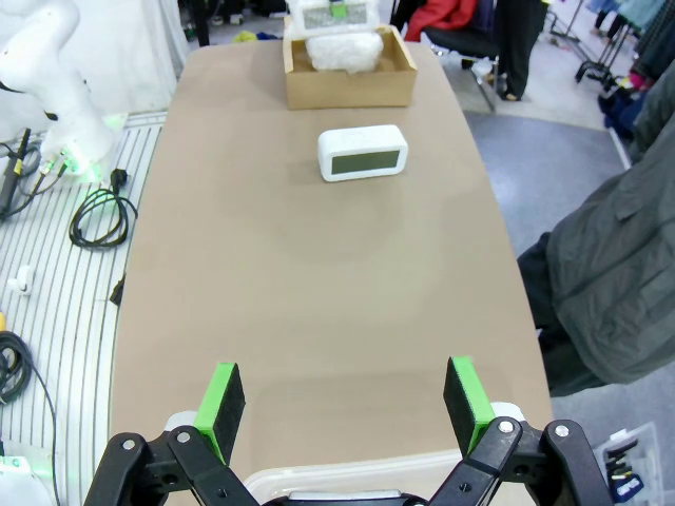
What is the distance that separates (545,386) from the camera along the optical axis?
466 mm

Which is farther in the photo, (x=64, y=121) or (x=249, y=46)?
(x=249, y=46)

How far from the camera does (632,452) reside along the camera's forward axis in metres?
1.175

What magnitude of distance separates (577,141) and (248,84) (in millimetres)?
2279

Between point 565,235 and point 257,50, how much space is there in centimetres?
78.7

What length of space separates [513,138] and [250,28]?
1.958m

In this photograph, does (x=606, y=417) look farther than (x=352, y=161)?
Yes

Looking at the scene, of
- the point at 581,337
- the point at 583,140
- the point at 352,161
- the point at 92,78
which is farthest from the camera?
the point at 583,140

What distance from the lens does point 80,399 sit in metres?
0.538

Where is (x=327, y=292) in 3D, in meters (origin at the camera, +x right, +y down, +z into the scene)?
(-0.015, 0.043, 0.521)

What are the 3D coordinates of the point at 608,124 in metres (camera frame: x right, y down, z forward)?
(1.990, -1.004, 2.222)

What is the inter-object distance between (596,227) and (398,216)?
0.365 m

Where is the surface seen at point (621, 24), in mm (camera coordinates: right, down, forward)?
(2694, -2246, 2407)

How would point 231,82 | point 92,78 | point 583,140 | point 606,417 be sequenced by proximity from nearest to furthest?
point 231,82
point 606,417
point 92,78
point 583,140

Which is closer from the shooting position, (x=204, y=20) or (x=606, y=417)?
(x=606, y=417)

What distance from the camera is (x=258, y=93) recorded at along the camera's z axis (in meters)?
0.716

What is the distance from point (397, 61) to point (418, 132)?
198 millimetres

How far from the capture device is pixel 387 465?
393mm

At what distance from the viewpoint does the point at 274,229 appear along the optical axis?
564 millimetres

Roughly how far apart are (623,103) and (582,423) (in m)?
2.314

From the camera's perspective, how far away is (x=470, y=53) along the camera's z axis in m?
1.790

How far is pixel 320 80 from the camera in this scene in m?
0.642

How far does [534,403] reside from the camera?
0.456 m
